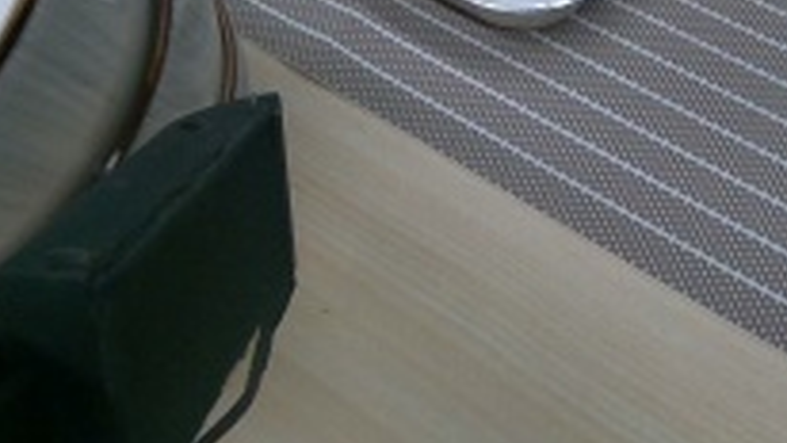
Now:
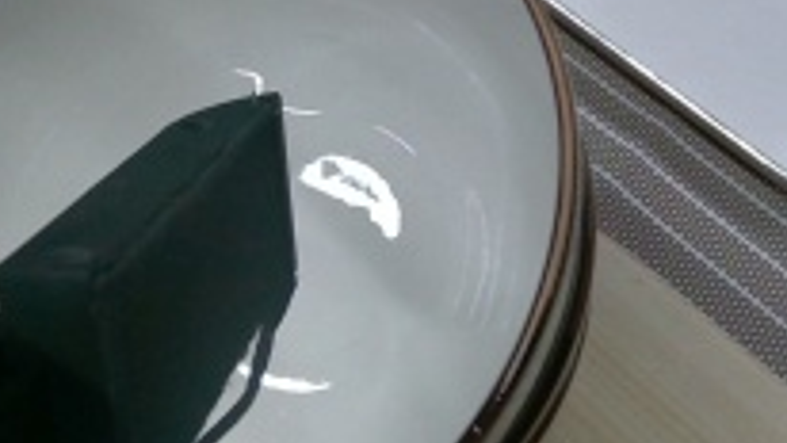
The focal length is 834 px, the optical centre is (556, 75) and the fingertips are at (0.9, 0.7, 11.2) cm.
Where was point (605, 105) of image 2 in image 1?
out of view
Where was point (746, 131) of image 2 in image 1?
out of view
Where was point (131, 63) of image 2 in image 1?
out of view
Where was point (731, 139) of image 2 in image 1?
out of view
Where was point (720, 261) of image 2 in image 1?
[436, 95]
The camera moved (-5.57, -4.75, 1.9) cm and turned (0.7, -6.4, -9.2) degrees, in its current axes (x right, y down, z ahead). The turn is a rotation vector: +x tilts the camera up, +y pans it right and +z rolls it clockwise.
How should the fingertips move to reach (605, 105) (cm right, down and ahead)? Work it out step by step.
Same point in image 1: out of view, so can't triangulate
Depth by eye ≈ 26.7 cm
Right of the camera = (x - centre x) · depth / focal length = (605 - 556) · 26.7 / 834 = 1.6 cm
Down from the camera = (y - centre y) · depth / focal length = (105 - 75) · 26.7 / 834 = 1.0 cm
Offset = (right, down, depth) - fingertips = (1.6, 1.0, 26.7) - (0.9, 0.7, 11.2) = (0.7, 0.3, 15.5) cm
Between the fingers? no
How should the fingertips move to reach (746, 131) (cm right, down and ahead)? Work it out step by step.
Same point in image 1: out of view, so can't triangulate
Depth by eye ≈ 26.1 cm
Right of the camera = (x - centre x) · depth / focal length = (746 - 556) · 26.1 / 834 = 5.9 cm
Down from the camera = (y - centre y) · depth / focal length = (131 - 75) · 26.1 / 834 = 1.8 cm
Offset = (right, down, depth) - fingertips = (5.9, 1.8, 26.1) - (0.9, 0.7, 11.2) = (5.0, 1.1, 14.9) cm
Between the fingers? no
